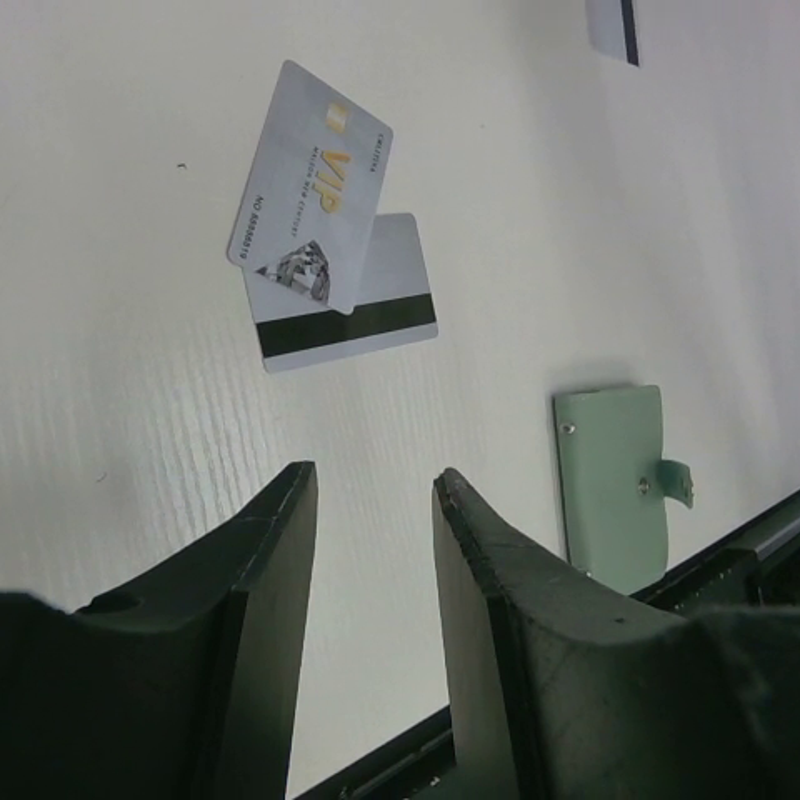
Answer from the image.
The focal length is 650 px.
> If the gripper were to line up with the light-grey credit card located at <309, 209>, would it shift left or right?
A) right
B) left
B)
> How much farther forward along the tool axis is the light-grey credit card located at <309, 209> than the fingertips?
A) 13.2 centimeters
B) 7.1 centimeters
A)
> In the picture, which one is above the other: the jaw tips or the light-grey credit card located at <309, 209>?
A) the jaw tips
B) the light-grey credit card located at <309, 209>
B)
